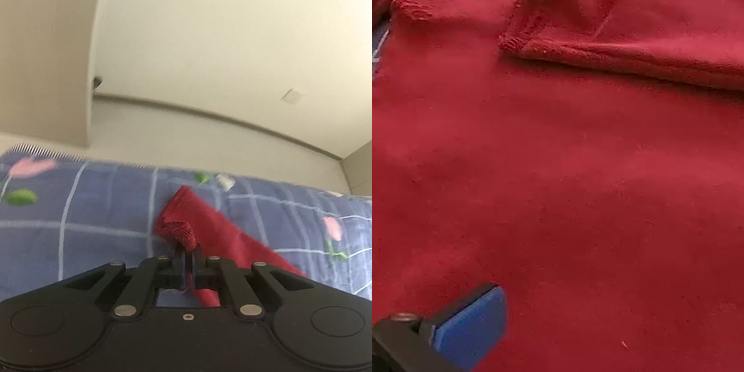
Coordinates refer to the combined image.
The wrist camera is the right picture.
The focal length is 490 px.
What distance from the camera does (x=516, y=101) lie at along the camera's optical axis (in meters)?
0.23

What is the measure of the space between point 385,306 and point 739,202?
15.8 centimetres

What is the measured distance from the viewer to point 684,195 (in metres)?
0.18

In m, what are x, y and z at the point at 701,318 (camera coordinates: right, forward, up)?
(0.048, 0.159, -0.046)

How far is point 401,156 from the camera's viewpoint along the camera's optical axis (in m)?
0.24

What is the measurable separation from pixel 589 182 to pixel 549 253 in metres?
0.03

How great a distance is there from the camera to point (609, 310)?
173mm

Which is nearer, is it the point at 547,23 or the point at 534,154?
the point at 534,154

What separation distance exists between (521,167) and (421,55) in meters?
0.11

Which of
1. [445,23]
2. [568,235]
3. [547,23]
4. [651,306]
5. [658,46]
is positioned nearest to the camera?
[651,306]

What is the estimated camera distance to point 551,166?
20.8 cm

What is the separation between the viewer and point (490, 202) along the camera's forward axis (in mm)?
210

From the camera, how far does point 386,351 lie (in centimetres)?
8.2

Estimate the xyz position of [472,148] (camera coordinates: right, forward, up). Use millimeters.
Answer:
(-41, 227, 17)

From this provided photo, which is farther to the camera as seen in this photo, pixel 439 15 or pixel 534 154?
pixel 439 15

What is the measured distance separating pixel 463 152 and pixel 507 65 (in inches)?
2.02

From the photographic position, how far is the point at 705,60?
0.20 meters
